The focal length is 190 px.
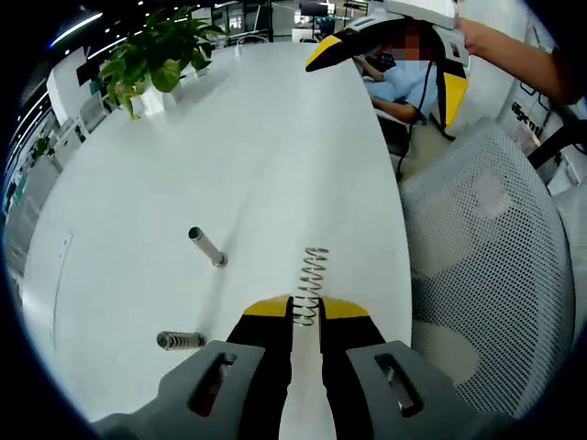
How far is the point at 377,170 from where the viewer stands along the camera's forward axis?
258 millimetres

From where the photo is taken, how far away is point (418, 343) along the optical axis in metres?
0.156

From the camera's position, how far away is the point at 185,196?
221 mm

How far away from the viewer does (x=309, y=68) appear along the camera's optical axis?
149 mm

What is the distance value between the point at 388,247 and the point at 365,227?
34 millimetres

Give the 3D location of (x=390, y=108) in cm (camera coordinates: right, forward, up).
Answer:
(36.9, 66.9, 44.9)

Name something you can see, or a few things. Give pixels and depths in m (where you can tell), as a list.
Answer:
- loose spring [313, 272]
- fitted spring [175, 339]: 0.094 m
- bare pin [208, 247]: 0.148 m

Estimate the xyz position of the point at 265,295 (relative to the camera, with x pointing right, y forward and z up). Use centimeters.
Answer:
(-3.3, 16.4, -7.3)

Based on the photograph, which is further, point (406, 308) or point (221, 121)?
point (221, 121)

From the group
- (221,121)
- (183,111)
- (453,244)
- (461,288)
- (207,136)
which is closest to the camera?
(461,288)

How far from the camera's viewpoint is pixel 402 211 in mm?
221

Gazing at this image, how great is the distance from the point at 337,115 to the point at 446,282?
0.336 m

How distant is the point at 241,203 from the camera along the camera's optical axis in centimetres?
21.8

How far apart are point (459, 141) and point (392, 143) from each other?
766 millimetres

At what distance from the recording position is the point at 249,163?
0.254m

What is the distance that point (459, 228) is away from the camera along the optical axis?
0.513ft

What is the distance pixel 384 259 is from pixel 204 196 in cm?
22.2

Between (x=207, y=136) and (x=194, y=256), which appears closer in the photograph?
(x=194, y=256)
